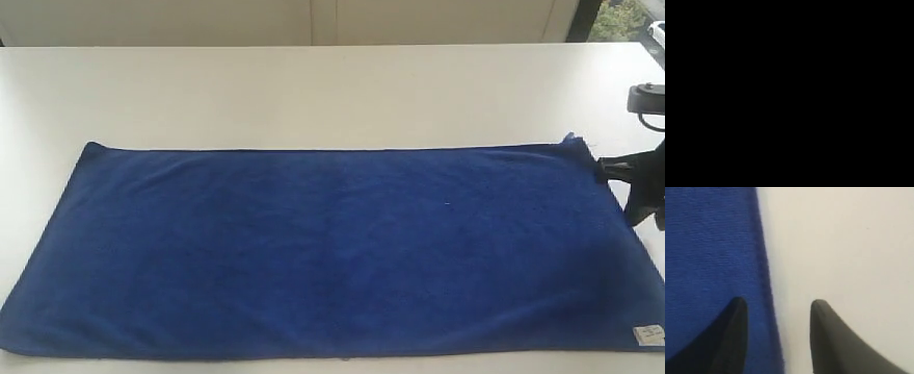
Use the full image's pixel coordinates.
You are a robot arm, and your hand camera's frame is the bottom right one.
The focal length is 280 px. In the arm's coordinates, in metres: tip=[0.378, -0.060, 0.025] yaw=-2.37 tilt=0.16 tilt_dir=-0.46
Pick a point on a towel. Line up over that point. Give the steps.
Towel: at (669, 234)
Going straight down, the gripper lands at: (777, 305)
Gap right in the picture: about -0.049 m
Gap up in the picture: about 0.034 m
Picture right, in the arm's axes = (cos(yaw), sin(yaw)) = (cos(-2.37), sin(-2.37)) = (-0.717, -0.697)
Picture up, in the arm's axes = (-sin(yaw), cos(yaw)) = (0.697, -0.717)
Move = gap right * picture right + gap up * picture up = -0.049 * (-0.717, -0.697) + 0.034 * (0.697, -0.717) = (0.059, 0.010) m
Goal = tip + move = (0.378, -0.060) + (0.059, 0.010) = (0.437, -0.050) m
Distance to move = sqrt(0.059^2 + 0.010^2) = 0.060 m
Lined up before moving (within 0.02 m)? 0.060 >= 0.02, so no
